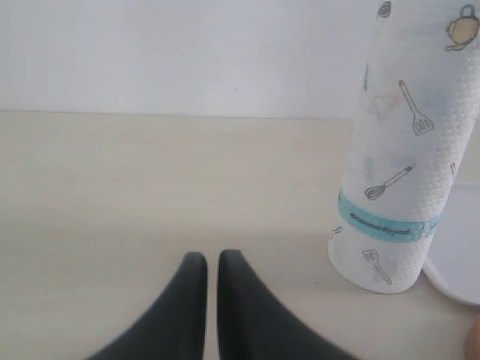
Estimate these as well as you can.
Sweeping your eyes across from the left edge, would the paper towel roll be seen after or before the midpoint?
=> after
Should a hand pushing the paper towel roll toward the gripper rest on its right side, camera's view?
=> yes
